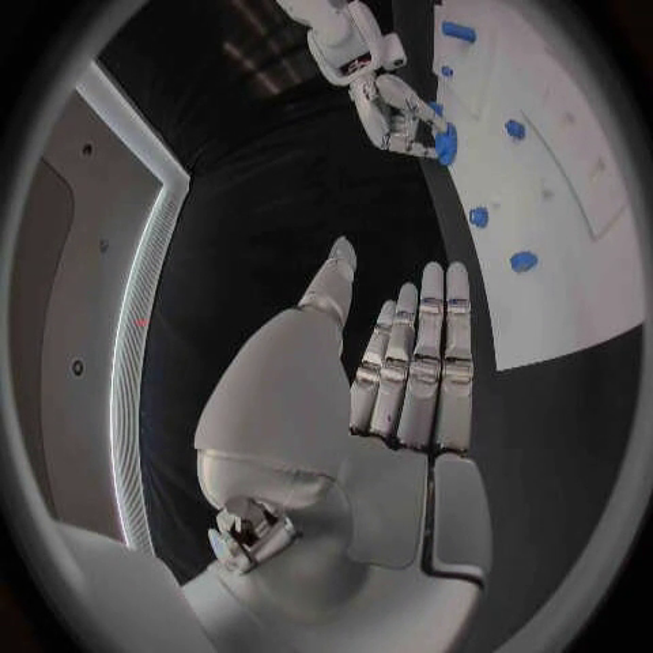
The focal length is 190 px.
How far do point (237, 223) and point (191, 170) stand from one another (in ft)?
3.715

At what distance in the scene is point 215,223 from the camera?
39.97 inches

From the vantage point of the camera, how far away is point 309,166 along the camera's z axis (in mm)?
904

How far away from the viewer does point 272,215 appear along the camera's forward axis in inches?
34.77

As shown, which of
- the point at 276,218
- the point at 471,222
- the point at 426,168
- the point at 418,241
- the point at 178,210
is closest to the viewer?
the point at 471,222

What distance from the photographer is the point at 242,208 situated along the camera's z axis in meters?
0.970

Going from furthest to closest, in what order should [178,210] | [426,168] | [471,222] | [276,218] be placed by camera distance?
1. [178,210]
2. [276,218]
3. [426,168]
4. [471,222]

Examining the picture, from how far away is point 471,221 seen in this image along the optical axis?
0.192 m

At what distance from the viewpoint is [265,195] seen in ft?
3.082

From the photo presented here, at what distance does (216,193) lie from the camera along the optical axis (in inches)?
43.66

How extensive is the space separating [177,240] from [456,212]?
68.38 inches

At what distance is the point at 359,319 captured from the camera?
65.9cm

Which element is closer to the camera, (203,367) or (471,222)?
(471,222)

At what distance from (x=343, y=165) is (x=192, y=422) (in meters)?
1.317

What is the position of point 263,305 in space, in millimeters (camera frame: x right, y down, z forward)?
(-292, -70, 775)

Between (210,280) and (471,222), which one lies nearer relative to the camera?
(471,222)

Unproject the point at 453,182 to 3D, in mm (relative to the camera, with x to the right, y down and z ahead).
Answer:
(221, -205, 253)

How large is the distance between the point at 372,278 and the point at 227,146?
5.415ft

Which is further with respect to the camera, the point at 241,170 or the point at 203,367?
the point at 241,170

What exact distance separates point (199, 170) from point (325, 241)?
5.261ft

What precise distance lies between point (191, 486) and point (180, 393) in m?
0.403

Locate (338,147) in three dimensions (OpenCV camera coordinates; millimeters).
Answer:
(44, -824, 891)

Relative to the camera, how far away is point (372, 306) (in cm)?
65.7
